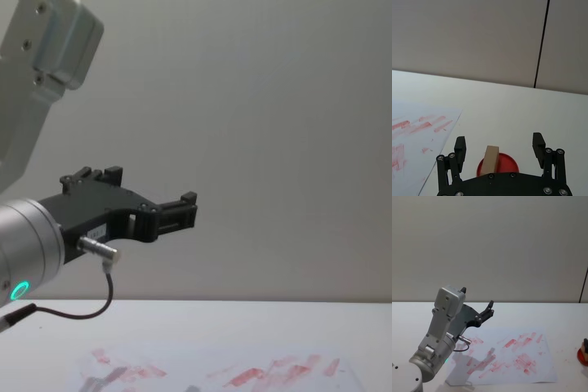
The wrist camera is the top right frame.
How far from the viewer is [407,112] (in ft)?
1.211

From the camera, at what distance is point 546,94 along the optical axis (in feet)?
1.397

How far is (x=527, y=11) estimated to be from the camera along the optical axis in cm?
36.4

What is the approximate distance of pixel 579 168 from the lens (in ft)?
0.898

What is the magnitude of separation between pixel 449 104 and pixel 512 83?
0.188 meters

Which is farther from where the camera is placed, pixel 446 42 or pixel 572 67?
pixel 446 42

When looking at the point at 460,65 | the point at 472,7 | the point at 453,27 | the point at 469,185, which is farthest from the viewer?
the point at 460,65

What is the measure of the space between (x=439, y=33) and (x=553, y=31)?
0.298 meters

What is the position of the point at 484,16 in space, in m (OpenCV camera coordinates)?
(-0.013, -0.201, 0.393)

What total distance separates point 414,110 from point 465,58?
0.648 ft

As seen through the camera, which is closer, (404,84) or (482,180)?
(482,180)

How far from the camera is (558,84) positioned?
431 mm

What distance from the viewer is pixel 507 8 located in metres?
0.372

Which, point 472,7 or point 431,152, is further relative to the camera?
point 472,7

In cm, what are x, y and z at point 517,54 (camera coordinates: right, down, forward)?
(7.2, -11.4, 42.0)

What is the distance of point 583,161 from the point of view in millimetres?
284

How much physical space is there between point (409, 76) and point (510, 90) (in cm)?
30.4

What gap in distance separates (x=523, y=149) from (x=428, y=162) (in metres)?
0.172

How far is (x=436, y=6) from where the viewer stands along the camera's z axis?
0.411m

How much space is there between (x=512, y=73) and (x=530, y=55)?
2.72 inches

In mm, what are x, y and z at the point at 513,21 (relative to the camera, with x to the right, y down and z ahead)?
(58, -184, 382)

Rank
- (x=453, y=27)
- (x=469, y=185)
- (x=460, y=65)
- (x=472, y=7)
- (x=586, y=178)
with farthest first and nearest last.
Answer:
(x=460, y=65) → (x=453, y=27) → (x=472, y=7) → (x=586, y=178) → (x=469, y=185)

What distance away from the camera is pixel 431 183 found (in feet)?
0.841
